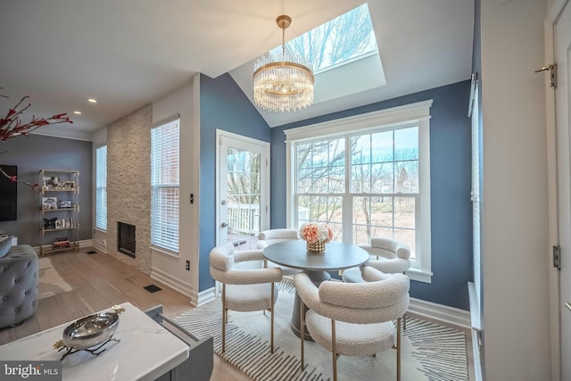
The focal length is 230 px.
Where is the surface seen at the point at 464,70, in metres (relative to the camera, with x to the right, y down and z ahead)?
(1.73, -1.16, 2.18)

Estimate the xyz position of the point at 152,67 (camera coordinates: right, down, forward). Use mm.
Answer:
(-1527, -1409, 2586)

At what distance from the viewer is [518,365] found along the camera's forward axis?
1.12 metres

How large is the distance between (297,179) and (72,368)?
3.11m

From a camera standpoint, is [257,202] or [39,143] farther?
[39,143]

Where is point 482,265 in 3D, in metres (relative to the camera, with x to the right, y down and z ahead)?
(1.09, 0.41, 1.25)

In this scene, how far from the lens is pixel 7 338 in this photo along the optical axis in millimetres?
2043

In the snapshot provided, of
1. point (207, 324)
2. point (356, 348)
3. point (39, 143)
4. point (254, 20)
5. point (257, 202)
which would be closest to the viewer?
point (356, 348)

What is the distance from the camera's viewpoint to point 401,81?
2461 millimetres

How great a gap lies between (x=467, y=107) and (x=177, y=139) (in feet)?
11.1

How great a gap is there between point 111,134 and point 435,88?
17.9 feet

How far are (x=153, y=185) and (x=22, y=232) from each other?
3586 millimetres

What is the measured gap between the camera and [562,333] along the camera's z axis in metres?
1.01

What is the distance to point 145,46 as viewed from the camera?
2236 mm

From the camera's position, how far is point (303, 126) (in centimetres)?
340

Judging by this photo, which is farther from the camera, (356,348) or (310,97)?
(310,97)

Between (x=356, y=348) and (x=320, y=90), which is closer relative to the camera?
(x=356, y=348)

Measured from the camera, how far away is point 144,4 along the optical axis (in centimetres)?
172

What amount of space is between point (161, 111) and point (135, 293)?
255 centimetres

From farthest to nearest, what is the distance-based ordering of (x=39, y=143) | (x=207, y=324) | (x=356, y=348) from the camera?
(x=39, y=143) → (x=207, y=324) → (x=356, y=348)

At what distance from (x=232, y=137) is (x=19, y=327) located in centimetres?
294

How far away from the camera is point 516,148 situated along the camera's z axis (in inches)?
44.8

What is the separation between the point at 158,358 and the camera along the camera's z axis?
2.25 feet
